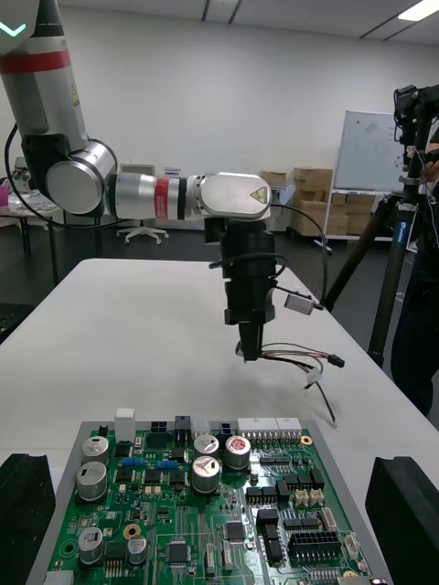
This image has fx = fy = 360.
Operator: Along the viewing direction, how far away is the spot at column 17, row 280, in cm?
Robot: 307.8 centimeters
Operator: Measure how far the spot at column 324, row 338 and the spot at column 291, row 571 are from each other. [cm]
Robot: 62.8 centimeters
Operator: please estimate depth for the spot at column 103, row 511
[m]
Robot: 0.216 meters
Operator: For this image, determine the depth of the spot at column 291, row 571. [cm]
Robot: 19.0 centimeters
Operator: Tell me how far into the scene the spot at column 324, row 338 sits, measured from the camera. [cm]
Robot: 78.4 centimeters
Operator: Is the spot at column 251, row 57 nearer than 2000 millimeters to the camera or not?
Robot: No
